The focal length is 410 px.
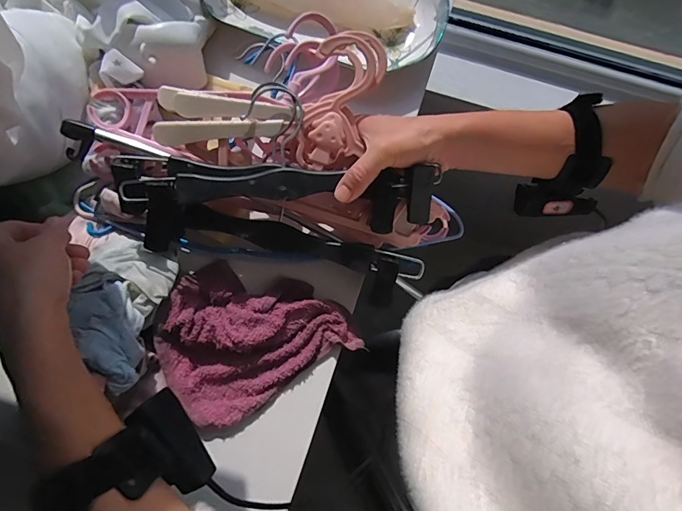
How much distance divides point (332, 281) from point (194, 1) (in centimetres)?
36.1

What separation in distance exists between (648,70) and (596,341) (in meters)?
0.66

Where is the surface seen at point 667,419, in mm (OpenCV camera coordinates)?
(138, 69, 171)

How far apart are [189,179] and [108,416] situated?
0.20m

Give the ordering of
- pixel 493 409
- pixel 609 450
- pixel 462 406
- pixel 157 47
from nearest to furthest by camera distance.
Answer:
pixel 609 450 → pixel 493 409 → pixel 462 406 → pixel 157 47

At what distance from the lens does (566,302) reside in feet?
0.86

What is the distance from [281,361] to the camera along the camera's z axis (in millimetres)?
411

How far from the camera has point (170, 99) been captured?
382 millimetres

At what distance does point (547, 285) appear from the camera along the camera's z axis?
30.3 centimetres

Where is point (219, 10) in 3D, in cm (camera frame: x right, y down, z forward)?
(-14.5, -29.3, 48.6)

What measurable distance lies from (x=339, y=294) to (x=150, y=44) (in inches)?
12.33

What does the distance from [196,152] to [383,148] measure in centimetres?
17.7

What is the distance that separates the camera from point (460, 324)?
0.34 meters

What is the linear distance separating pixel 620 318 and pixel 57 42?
53.4 centimetres

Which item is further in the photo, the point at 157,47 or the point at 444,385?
the point at 157,47

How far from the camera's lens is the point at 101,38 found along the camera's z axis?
396 mm

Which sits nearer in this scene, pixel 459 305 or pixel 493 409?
pixel 493 409

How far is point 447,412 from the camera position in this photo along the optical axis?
27.4cm

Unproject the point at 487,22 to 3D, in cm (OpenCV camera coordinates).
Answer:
(24.6, -39.3, 68.5)

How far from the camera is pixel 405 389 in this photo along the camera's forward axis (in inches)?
12.33

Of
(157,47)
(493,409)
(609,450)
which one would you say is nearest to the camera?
(609,450)

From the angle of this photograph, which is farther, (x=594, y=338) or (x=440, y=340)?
(x=440, y=340)

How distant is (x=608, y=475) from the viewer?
0.16 meters
